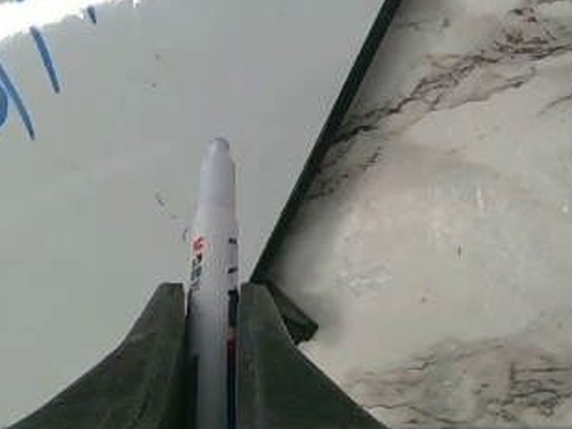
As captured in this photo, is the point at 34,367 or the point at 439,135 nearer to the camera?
the point at 439,135

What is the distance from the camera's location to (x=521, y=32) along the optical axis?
26.5 centimetres

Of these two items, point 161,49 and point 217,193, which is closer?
point 217,193

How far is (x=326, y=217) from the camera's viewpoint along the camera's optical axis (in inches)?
12.12

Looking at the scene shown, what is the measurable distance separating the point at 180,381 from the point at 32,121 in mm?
208

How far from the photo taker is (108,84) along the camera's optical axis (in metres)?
0.270

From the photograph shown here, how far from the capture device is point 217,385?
0.095 m

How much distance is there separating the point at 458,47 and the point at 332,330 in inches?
4.87

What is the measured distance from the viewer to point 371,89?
0.975 feet

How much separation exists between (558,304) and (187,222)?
0.138 m

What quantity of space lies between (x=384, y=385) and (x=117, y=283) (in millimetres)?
114

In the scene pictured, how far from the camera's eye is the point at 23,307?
0.977 ft

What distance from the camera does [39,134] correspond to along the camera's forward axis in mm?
275

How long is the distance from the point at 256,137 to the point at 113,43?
63 millimetres

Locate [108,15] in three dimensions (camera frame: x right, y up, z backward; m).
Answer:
(-0.065, 0.073, -0.262)

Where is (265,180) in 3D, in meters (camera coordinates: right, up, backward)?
(-0.008, 0.013, -0.281)

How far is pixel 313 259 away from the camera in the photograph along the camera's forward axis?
0.311m

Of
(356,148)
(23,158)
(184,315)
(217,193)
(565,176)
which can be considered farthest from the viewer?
(356,148)

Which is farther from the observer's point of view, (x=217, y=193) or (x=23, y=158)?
(x=23, y=158)

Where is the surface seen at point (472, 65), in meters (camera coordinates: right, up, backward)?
(0.070, 0.056, -0.275)

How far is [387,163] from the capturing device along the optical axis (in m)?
0.293

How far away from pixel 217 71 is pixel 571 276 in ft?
0.476

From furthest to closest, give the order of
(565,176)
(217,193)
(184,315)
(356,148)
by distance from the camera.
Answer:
(356,148) → (565,176) → (217,193) → (184,315)
